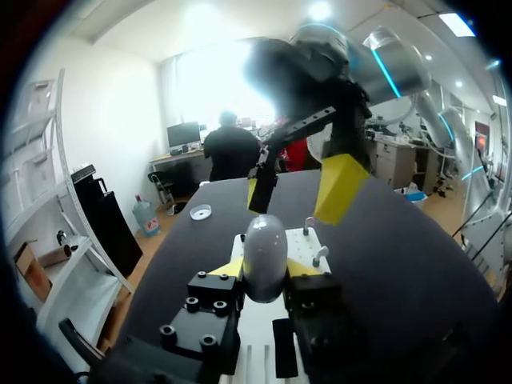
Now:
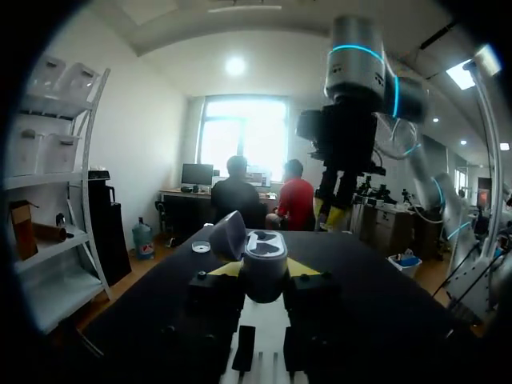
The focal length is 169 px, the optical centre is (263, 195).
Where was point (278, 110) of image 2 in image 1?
hidden
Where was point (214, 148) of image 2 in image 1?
[195, 102]
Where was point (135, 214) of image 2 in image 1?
[131, 193]
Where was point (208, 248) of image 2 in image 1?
[209, 211]
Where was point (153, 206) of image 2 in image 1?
[147, 179]
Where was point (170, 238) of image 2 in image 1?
[171, 206]
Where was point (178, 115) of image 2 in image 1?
[149, 83]
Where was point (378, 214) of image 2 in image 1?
[378, 146]
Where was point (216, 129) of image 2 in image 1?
[193, 84]
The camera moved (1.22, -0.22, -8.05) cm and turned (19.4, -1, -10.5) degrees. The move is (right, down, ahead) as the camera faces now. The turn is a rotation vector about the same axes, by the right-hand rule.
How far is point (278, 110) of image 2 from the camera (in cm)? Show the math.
Same point in image 1: hidden, so can't triangulate
Estimated depth ~ 277.8 cm
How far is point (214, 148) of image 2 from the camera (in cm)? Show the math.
Same point in image 1: (195, 102)
Lens distortion: too large to triangulate
Estimated depth ~ 291.8 cm
